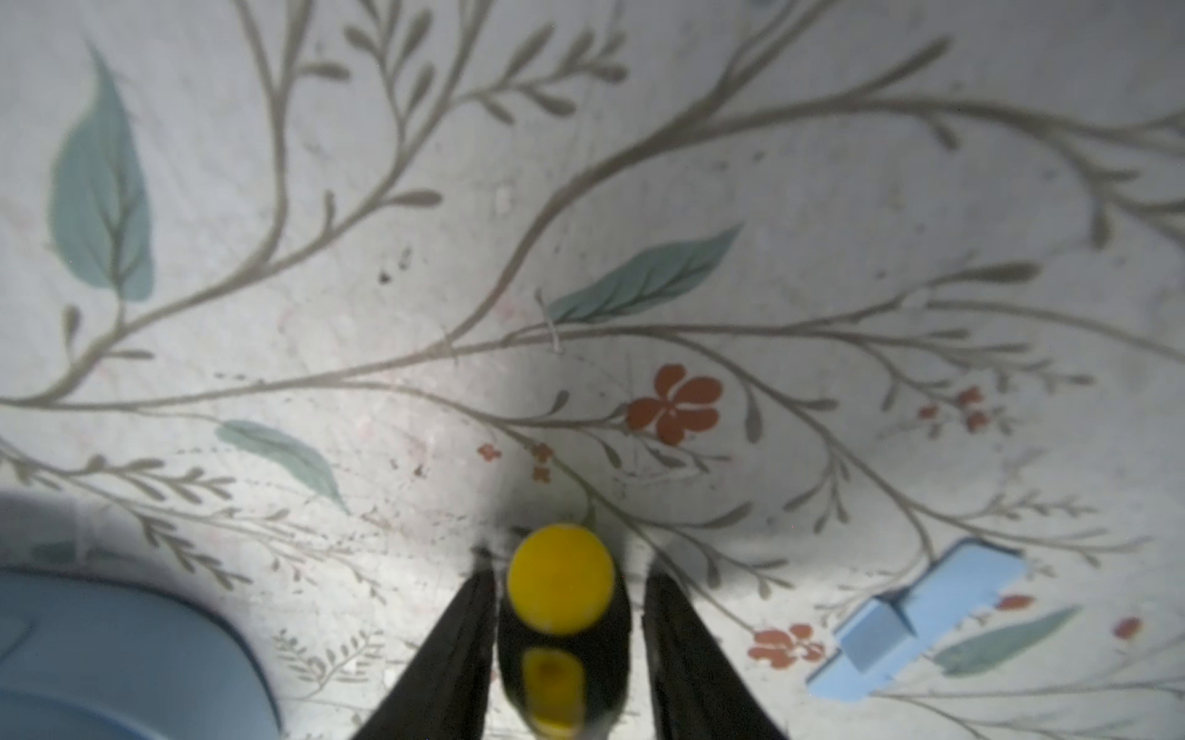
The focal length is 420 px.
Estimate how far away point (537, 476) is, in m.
0.082
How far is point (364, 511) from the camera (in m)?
0.088
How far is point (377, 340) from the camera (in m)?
0.069
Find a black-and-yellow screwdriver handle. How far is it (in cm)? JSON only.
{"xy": [560, 577], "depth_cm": 7.6}
